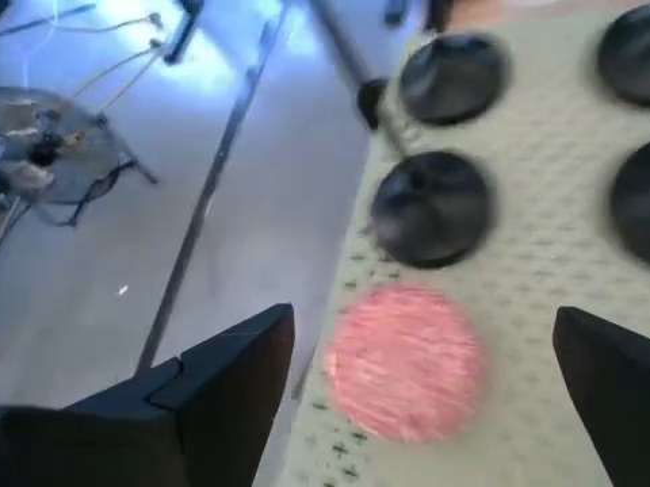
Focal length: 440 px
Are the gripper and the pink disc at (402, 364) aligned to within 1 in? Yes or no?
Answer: No
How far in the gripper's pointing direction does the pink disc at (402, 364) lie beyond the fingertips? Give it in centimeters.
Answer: Roughly 4.0 cm.
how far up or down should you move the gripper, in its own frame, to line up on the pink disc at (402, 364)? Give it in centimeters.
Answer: Down: 4.0 cm.
